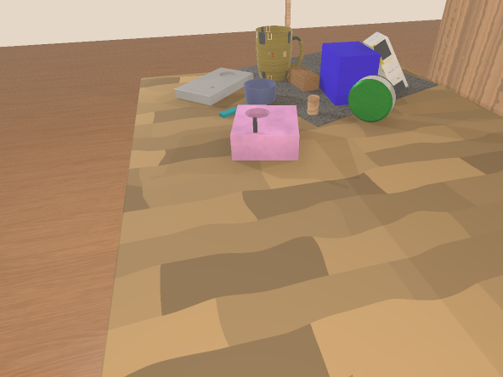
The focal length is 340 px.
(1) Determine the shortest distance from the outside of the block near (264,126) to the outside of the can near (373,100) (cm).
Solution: 11 cm.
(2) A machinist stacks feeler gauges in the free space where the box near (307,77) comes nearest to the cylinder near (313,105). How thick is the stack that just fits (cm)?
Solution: 11 cm.
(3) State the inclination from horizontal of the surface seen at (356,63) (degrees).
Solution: 90°.
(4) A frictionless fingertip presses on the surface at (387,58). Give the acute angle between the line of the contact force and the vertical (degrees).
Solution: 90°.
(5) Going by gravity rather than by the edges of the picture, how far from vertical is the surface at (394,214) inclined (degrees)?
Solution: 90°.
